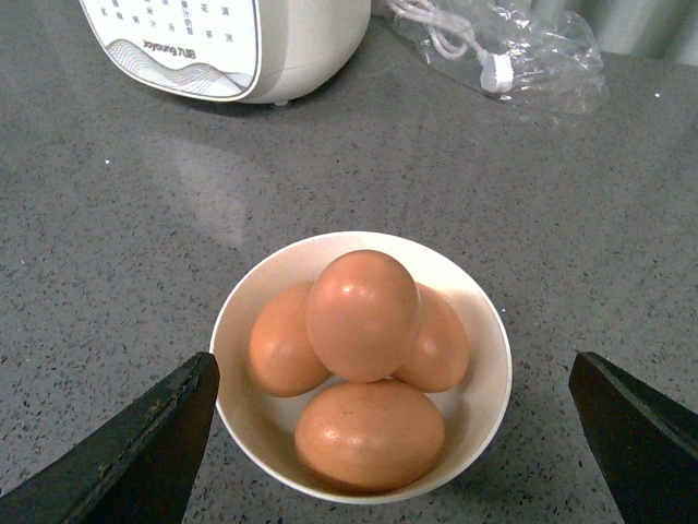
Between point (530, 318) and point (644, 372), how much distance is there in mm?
59

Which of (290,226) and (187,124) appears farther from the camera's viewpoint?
(187,124)

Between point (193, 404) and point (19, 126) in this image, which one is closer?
point (193, 404)

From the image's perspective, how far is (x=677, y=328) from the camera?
234mm

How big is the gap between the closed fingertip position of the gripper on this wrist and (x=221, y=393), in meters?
0.081

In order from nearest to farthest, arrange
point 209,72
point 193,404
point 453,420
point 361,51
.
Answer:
point 193,404
point 453,420
point 209,72
point 361,51

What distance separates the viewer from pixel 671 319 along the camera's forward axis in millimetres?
238

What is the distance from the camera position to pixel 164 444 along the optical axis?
8.0 cm

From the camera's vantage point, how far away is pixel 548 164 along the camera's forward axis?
12.95 inches

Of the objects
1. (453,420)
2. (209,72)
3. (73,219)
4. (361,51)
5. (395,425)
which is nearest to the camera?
(395,425)

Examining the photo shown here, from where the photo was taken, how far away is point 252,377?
6.89 inches

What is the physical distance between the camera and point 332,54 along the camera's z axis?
0.336 m

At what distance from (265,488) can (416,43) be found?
429mm

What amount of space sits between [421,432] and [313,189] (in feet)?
0.626

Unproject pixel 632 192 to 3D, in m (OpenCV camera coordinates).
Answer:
(0.204, -0.054, 0.311)

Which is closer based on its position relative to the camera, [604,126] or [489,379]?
[489,379]

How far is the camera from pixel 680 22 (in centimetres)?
45.6

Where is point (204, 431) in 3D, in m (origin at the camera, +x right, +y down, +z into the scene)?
(-0.032, 0.036, 0.095)

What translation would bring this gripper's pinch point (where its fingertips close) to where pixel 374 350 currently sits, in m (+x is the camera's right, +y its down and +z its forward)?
(0.000, 0.006, 0.046)

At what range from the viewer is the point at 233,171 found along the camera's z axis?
309mm

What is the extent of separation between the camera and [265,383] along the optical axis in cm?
17.2

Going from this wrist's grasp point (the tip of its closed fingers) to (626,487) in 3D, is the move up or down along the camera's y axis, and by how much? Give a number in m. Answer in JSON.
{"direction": "down", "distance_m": 0.020}

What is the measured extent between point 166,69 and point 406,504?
0.327 metres

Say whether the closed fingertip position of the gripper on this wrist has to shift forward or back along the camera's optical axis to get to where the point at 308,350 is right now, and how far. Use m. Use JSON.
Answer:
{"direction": "forward", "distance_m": 0.072}

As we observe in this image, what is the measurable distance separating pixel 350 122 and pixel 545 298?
0.208 m

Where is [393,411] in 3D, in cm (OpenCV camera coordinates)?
(1.5, 5.1, 15.4)

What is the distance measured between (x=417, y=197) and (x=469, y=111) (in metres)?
0.129
